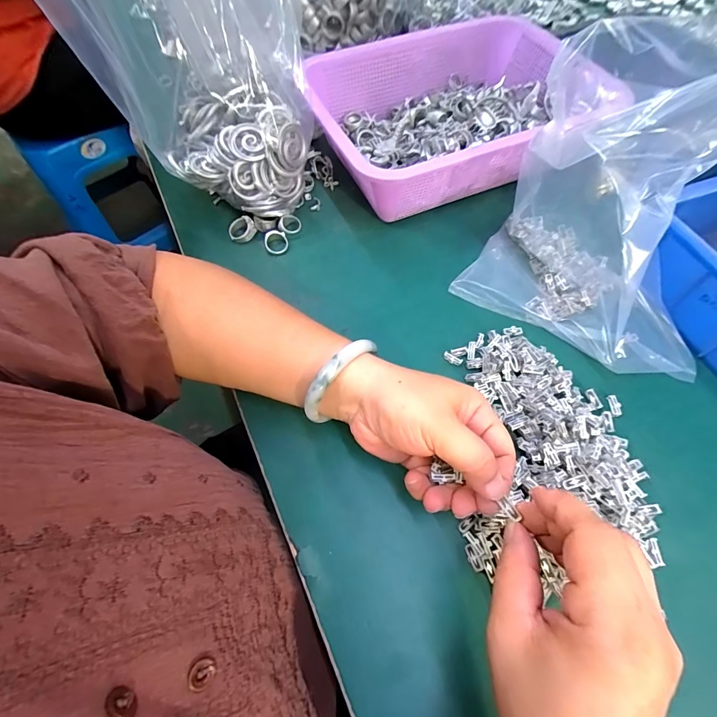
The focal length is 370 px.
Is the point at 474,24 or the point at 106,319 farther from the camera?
the point at 474,24

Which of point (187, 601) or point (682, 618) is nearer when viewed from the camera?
point (187, 601)

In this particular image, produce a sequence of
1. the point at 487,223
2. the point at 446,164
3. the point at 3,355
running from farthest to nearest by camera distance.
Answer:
the point at 487,223 > the point at 446,164 > the point at 3,355

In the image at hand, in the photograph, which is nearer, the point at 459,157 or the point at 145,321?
the point at 145,321

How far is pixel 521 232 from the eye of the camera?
369mm

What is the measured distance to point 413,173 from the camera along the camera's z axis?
1.047 feet

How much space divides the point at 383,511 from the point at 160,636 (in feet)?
0.47

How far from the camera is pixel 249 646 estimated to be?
0.641 ft

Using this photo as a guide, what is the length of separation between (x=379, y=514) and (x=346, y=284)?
213mm

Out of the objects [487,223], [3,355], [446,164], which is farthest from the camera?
[487,223]

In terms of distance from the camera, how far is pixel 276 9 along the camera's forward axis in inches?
12.48

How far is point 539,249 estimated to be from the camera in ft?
1.15

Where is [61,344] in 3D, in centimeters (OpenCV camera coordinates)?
(-16.5, -0.8, 20.6)

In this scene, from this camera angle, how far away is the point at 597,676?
0.437 feet

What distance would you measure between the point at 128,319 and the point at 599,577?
0.28 meters

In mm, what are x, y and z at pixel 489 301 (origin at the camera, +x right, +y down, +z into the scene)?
(122, -53, 345)

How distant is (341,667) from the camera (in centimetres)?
22.3

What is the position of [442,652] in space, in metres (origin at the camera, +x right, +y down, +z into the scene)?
(0.051, 0.178, 0.224)

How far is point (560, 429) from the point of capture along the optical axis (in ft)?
0.87

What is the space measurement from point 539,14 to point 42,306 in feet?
2.69

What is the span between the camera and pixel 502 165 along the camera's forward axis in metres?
0.38

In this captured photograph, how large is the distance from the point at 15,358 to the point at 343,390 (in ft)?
0.55

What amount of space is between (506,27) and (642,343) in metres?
0.41
